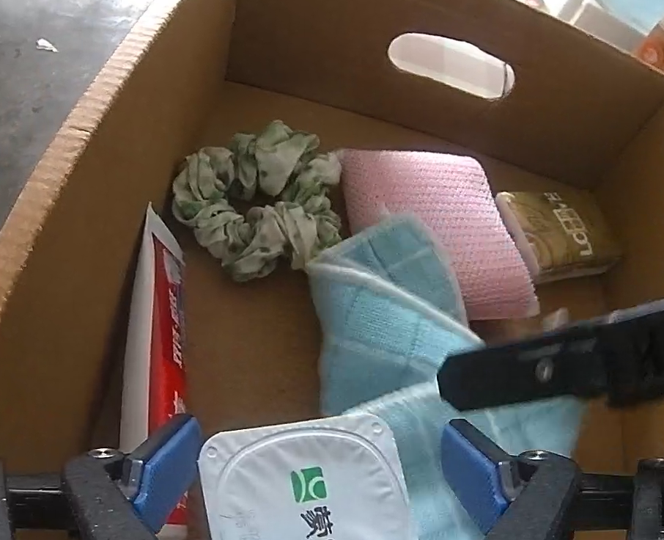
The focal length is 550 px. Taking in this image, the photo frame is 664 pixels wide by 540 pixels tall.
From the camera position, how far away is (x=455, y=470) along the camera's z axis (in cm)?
12.2

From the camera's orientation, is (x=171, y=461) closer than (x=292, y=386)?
Yes

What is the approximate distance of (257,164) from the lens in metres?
0.257

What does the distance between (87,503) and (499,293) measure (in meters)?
0.215

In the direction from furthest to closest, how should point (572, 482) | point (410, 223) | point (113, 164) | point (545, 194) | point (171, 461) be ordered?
point (545, 194)
point (410, 223)
point (113, 164)
point (171, 461)
point (572, 482)

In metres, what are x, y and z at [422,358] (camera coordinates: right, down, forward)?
(0.035, 0.034, 0.208)

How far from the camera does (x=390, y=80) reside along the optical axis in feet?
1.029

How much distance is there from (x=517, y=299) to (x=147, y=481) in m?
0.204

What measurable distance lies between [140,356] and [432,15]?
0.746ft

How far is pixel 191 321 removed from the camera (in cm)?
23.3

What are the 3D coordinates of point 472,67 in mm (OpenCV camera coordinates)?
(86, -126, 318)

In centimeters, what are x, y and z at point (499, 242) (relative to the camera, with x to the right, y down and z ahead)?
(8.4, -1.4, 26.8)

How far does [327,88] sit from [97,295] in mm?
207

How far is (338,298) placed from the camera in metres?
0.223

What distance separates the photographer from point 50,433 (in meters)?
0.144

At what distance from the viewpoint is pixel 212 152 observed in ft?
0.847

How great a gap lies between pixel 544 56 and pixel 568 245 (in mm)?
109

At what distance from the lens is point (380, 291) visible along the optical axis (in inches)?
8.71

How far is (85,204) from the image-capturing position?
145 millimetres

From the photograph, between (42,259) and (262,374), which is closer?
(42,259)

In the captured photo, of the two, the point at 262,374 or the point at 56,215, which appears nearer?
the point at 56,215

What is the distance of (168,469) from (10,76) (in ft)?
3.104

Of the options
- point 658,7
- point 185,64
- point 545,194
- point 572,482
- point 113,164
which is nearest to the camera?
point 572,482
